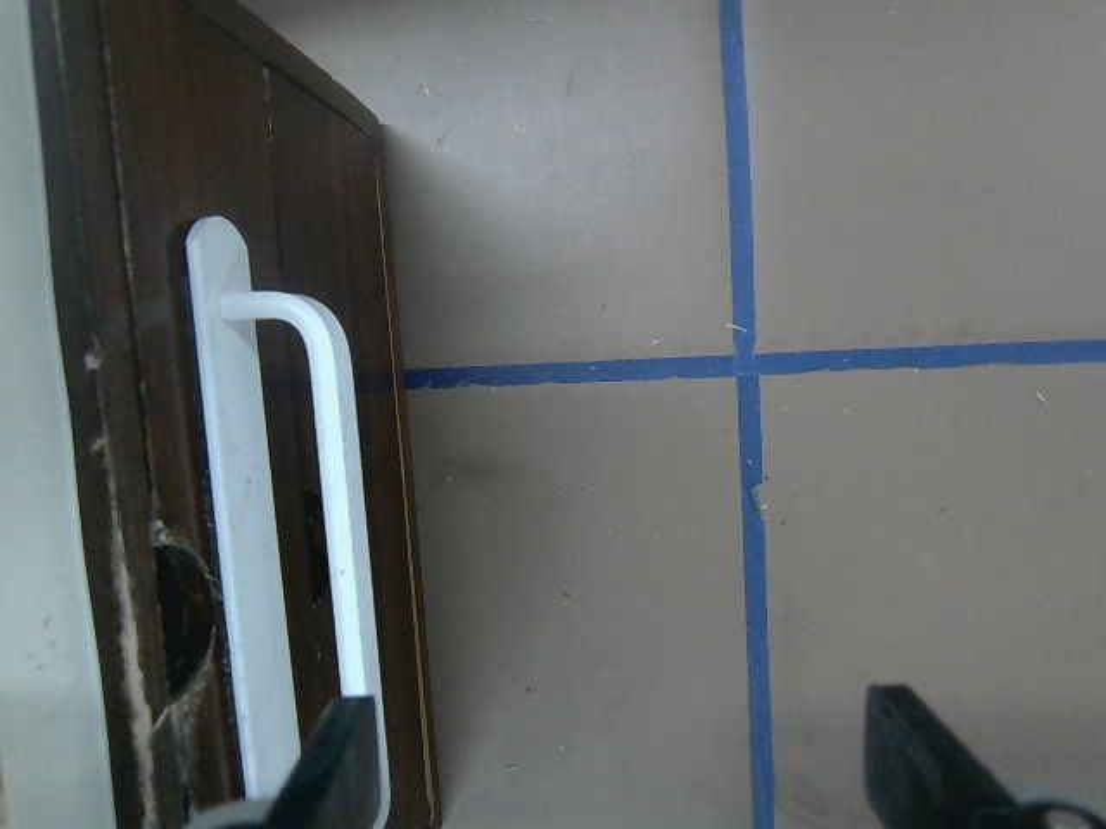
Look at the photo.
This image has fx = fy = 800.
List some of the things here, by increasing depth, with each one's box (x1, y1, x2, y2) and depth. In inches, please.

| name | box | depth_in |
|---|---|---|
| dark brown wooden door | [31, 0, 437, 827] | 7.8 |
| white door handle | [187, 216, 391, 827] | 8.3 |

